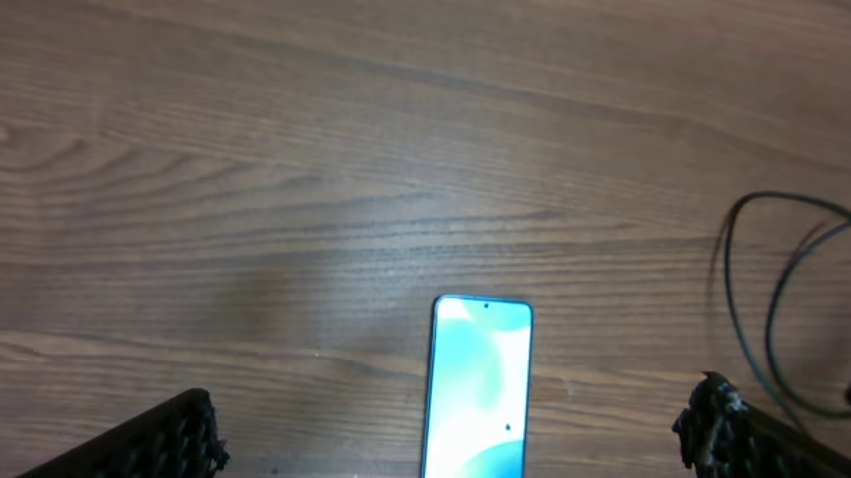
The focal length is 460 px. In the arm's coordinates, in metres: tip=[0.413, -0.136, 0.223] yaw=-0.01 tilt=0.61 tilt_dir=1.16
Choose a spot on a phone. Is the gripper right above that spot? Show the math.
Phone: pixel (477, 394)
Spot straight below the gripper: (350, 335)
Gap right in the image: about 0.090 m
Gap up in the image: about -0.042 m
Image right, in the arm's axes = (cos(yaw), sin(yaw)) = (cos(-0.01), sin(-0.01)) = (1.000, -0.010)
Image up, in the arm's axes = (-sin(yaw), cos(yaw)) = (0.010, 1.000)
Move = gap right * image right + gap up * image up = 0.090 * (1.000, -0.010) + (-0.042) * (0.010, 1.000) = (0.090, -0.043) m
Goal = tip + move = (0.413, -0.136) + (0.090, -0.043) = (0.503, -0.179) m
Length of the move = sqrt(0.090^2 + (-0.043)^2) = 0.100 m
Lined up (within 0.02 m)? 0.100 >= 0.02, so no
